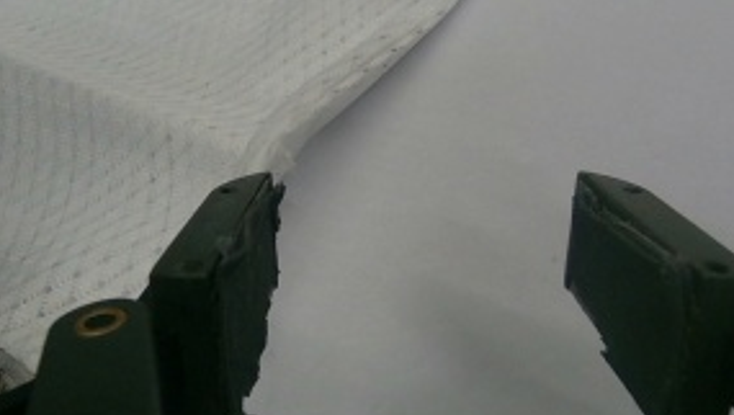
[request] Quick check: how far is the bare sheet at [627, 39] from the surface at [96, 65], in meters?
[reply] approximately 0.180 meters
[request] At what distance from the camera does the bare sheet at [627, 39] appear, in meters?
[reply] approximately 0.183 meters
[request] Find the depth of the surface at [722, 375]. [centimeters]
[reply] approximately 7.1 centimeters
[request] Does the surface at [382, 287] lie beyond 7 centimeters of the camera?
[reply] yes
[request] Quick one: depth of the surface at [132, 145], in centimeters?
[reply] approximately 17.3 centimeters
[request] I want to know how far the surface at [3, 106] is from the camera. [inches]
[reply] approximately 7.3 inches
